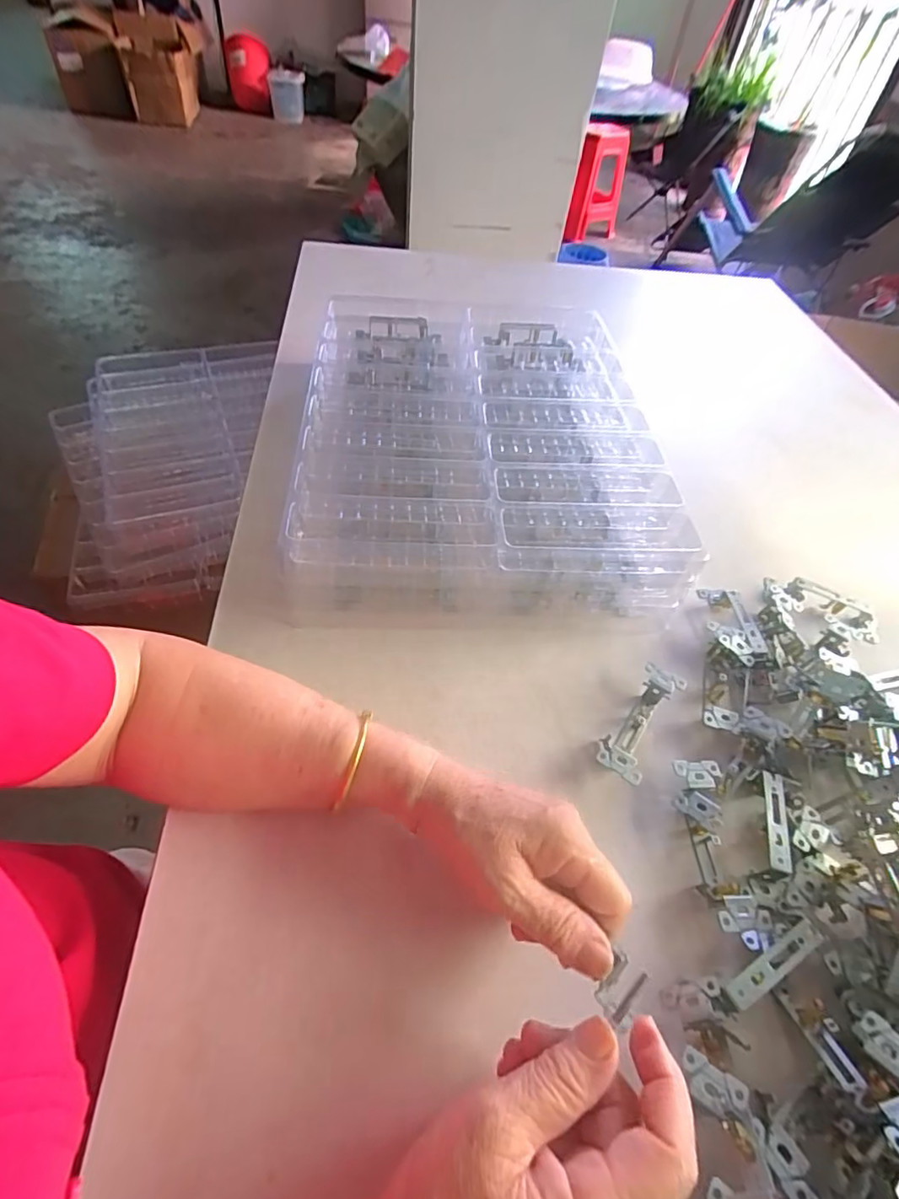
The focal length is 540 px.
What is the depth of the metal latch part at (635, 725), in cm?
41.6
